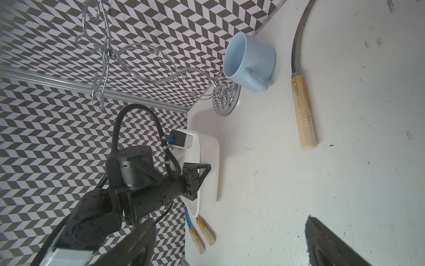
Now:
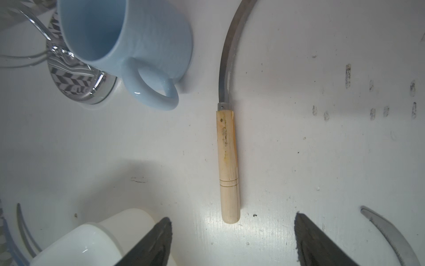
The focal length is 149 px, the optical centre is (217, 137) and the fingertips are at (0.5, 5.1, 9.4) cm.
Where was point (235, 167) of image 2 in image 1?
[307, 108]
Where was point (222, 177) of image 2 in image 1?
[297, 116]
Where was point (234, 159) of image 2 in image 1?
[305, 103]
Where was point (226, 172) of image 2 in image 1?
[300, 111]
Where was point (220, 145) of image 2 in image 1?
[294, 97]
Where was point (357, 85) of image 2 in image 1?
out of view
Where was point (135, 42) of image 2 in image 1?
[248, 59]
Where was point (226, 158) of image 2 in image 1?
[299, 103]
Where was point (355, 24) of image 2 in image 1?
out of view
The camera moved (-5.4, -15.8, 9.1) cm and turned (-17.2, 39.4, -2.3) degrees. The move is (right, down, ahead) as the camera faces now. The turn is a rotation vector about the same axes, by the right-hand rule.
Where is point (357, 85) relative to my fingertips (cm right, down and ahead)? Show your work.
Same point in image 1: out of view, so can't triangulate
Estimated depth ≈ 14.4 cm
Right of the camera ≈ 13.5 cm
Down from the camera ≈ -4.7 cm
Offset = (right, down, depth) − fingertips = (13.5, -4.7, 14.4) − (0.5, 5.1, 9.4) = (13.0, -9.8, 5.0) cm
Between the fingers? no
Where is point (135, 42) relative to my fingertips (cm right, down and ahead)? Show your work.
Same point in image 1: (248, 59)
Lens distortion: small, but non-square pixels can throw off triangulation
Estimated depth ≈ 12.7 cm
Right of the camera ≈ -7.1 cm
Down from the camera ≈ -7.6 cm
Offset = (right, down, depth) − fingertips = (-7.1, -7.6, 12.7) − (0.5, 5.1, 9.4) = (-7.6, -12.7, 3.3) cm
Between the fingers? no
